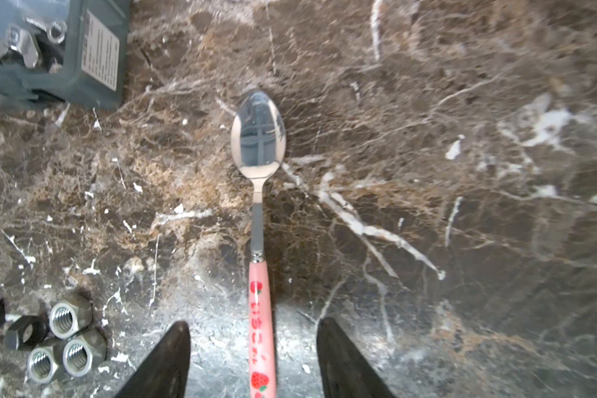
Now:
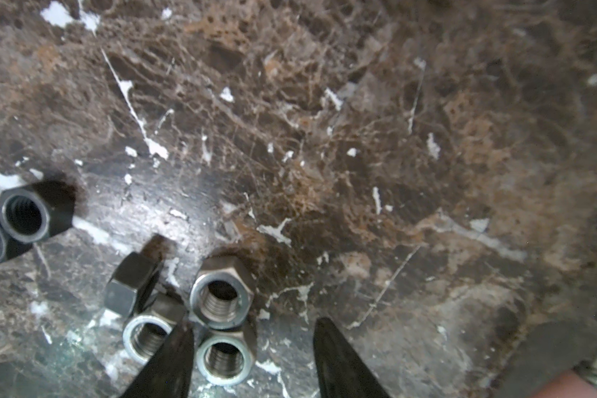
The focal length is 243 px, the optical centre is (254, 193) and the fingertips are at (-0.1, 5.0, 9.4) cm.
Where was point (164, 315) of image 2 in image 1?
[45, 345]
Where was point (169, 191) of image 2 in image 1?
[40, 277]
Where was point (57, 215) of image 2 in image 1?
out of view
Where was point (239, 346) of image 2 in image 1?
[83, 344]
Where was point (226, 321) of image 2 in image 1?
[72, 331]
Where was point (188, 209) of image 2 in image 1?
[51, 281]
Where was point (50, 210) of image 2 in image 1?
out of view
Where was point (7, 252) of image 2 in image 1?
out of view
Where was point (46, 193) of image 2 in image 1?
out of view
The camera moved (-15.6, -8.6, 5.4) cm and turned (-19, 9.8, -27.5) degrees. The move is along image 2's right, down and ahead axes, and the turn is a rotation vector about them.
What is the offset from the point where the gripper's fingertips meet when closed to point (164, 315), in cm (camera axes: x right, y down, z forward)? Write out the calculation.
Same point in image 1: (45, 345)
Lens distortion: small
Corrected for the turn = (45, 345) rotated by (19, -9.8, 27.5) degrees = (-53, 141)
Parallax in x = -53 - 164 = -217 px
Pixels from centre = -53 - 254 = -307 px
Depth = (focal length * move right - pixels from centre * move ahead) / parallax = (243 * (-15.6) - (-307) * 5.4) / (-217) = (-3790.8 - (-1657.8)) / (-217) = -2133 / (-217) = 9.8 cm
Right of the camera ~ -3.6 cm
Down from the camera ~ 4.6 cm
Offset = (right, down, depth) - fingertips = (-3.6, 4.6, 9.8) - (-0.1, 5.0, 9.4) = (-3.5, -0.4, 0.4) cm
Between the fingers? maybe
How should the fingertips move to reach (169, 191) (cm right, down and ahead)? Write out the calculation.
Same point in image 1: (40, 277)
Lens distortion: small
Corrected for the turn = (40, 277) rotated by (19, -9.8, 27.5) degrees = (-49, 63)
Parallax in x = -49 - 169 = -218 px
Pixels from centre = -49 - 254 = -303 px
Depth = (focal length * move right - pixels from centre * move ahead) / parallax = (243 * (-15.6) - (-303) * 5.4) / (-218) = (-3790.8 - (-1636.2)) / (-218) = -2154.6 / (-218) = 9.9 cm
Right of the camera = (x - centre x) * depth / focal length = (169 - 254) * 9.9 / 243 = -3.5 cm
Down from the camera = (y - centre y) * depth / focal length = (191 - 193) * 9.9 / 243 = -0.1 cm
Offset = (right, down, depth) - fingertips = (-3.5, -0.1, 9.9) - (-0.1, 5.0, 9.4) = (-3.4, -5.1, 0.5) cm
Between the fingers? no
